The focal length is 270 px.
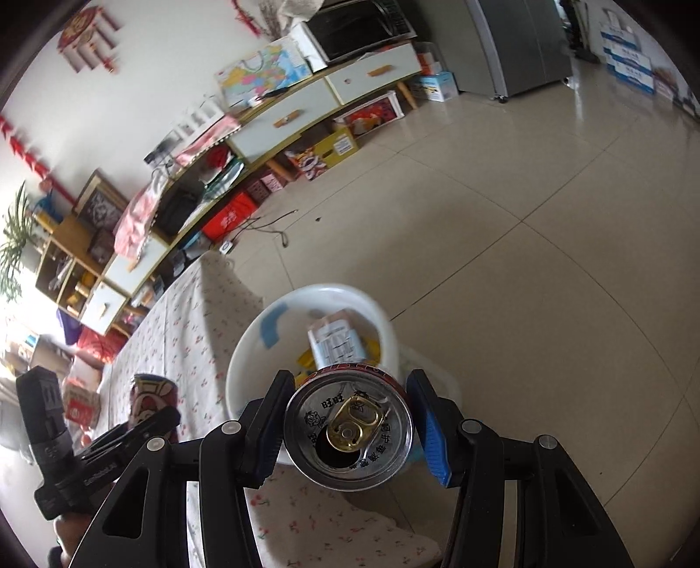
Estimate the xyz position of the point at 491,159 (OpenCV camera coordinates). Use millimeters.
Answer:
(459, -485, 700)

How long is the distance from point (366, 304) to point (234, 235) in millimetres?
1119

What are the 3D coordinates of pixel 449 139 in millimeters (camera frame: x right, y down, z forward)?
(376, -653, 847)

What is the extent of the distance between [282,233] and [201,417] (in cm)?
81.9

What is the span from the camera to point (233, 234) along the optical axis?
1168 millimetres

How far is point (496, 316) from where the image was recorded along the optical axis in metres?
0.487

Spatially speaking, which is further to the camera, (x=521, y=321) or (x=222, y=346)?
(x=521, y=321)

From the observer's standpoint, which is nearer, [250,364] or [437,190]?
[250,364]

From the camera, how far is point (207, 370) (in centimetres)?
29.5

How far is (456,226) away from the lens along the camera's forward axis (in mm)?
638

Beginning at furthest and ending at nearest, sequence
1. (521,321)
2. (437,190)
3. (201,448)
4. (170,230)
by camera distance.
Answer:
(170,230), (437,190), (521,321), (201,448)

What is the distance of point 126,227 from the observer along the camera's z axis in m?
0.889

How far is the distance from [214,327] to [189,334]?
2.05 inches

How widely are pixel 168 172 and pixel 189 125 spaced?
28.2cm

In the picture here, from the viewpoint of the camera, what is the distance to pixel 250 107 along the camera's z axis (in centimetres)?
91.0

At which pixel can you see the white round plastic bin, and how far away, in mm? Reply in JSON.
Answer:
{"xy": [245, 345], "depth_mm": 298}

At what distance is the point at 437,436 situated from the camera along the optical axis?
2.90 inches

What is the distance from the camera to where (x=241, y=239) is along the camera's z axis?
1.099 metres
